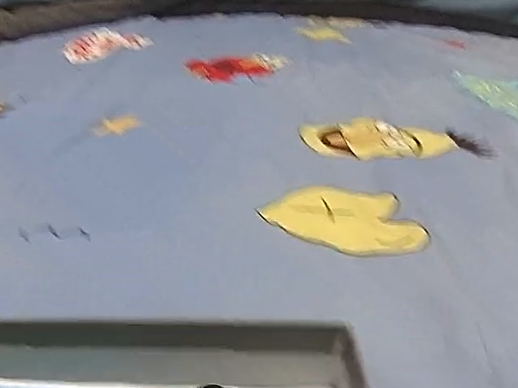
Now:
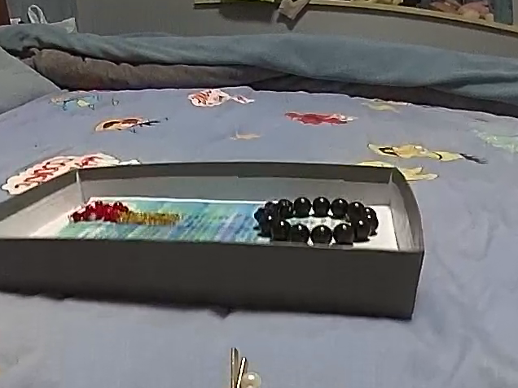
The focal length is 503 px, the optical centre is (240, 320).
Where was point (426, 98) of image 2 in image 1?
[379, 13]
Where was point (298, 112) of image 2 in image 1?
[205, 58]
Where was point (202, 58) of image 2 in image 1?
out of view
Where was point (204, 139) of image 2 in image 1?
[55, 145]
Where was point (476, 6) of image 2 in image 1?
out of view
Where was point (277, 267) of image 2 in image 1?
out of view
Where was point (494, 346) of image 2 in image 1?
out of view
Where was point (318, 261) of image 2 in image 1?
out of view
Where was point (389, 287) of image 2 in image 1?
out of view
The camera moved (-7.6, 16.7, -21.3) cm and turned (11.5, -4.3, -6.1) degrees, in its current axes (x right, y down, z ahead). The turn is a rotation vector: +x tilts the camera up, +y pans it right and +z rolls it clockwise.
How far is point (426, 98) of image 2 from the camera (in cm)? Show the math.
In image 1: (379, 13)
Lens distortion: too large to triangulate
Estimated depth ≈ 110.2 cm
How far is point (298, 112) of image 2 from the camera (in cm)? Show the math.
In image 1: (205, 58)
Lens distortion: too large to triangulate
Estimated depth ≈ 89.6 cm
